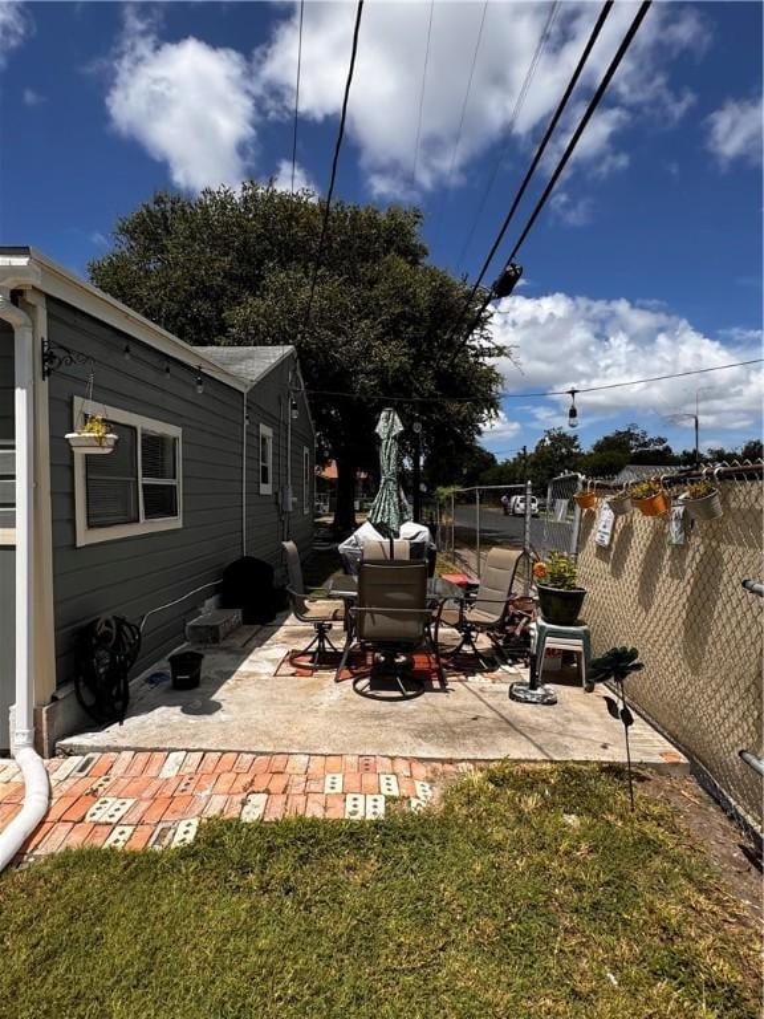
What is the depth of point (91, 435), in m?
3.342
